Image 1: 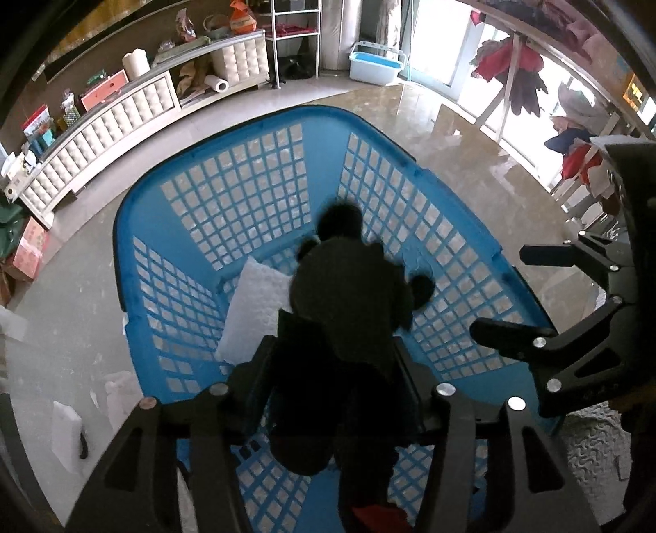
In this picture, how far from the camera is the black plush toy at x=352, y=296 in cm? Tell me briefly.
9.0 cm, roughly.

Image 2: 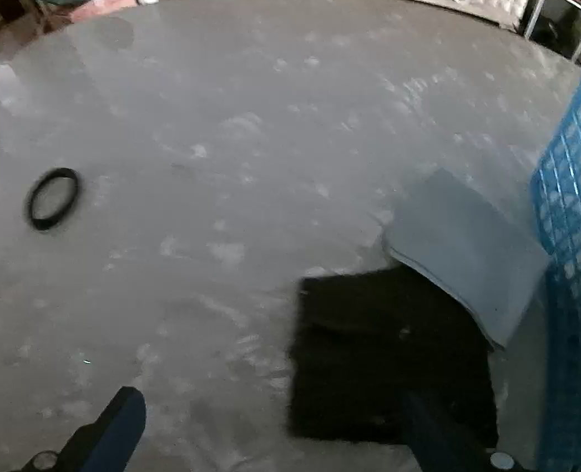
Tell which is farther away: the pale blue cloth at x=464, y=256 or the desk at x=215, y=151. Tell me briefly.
the desk

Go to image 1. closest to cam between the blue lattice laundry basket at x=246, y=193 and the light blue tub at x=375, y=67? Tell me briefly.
The blue lattice laundry basket, I think.

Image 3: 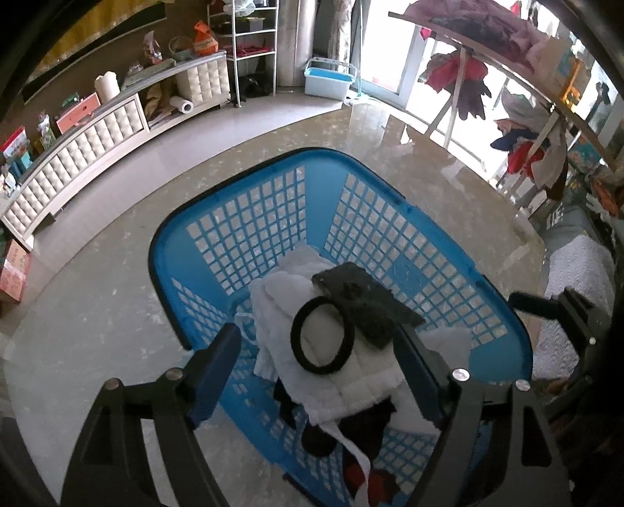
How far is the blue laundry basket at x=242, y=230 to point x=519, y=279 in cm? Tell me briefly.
roughly 41.9 cm

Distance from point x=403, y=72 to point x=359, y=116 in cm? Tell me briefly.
About 130.6 cm.

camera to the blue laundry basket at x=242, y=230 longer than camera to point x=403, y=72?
nope

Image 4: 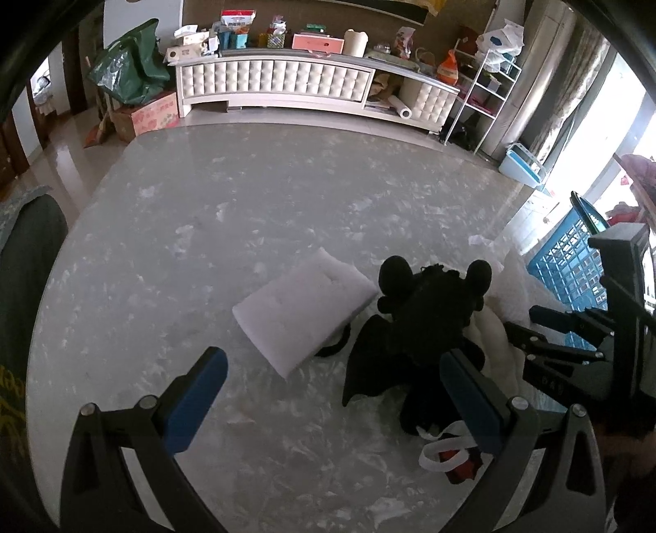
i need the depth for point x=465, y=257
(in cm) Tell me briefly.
24.8 cm from the camera.

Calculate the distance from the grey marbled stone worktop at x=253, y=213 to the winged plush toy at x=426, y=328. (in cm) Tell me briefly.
Just about 17.6 cm.

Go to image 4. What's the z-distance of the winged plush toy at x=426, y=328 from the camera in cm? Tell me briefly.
Estimated at 14.7 cm.

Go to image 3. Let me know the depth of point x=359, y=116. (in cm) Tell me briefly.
Approximately 47.2 cm.

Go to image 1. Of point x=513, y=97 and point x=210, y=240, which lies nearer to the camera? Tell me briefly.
Point x=210, y=240 sits closer.

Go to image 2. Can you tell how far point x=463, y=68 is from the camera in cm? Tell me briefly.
Around 22.6 cm.

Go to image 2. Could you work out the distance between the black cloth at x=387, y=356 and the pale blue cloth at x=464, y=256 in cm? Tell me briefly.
5.9 cm or so.

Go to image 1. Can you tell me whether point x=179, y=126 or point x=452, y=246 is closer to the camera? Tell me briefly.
That would be point x=452, y=246.

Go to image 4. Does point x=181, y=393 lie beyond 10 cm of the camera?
nope

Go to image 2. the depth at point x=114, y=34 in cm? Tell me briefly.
Estimated at 27.3 cm.

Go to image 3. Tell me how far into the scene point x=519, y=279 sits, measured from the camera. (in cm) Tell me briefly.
It's about 29.0 cm away.

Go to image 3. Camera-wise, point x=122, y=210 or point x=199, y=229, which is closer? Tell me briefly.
Point x=199, y=229 is nearer.

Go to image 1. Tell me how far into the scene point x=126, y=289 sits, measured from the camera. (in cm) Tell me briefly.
The depth is 9.0 cm.

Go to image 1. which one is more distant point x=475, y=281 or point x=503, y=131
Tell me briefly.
I'd go with point x=503, y=131.

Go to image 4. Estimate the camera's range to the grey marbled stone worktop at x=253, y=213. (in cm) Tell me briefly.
It's about 22.1 cm away.

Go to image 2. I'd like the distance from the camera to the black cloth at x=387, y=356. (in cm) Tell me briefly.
About 12.2 cm.

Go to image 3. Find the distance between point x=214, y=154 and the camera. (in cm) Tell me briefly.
Close to 99.6 cm.

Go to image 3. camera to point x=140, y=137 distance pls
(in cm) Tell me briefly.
Close to 93.5 cm.

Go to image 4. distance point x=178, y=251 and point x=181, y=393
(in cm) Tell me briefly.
My estimate is 15.6 cm.

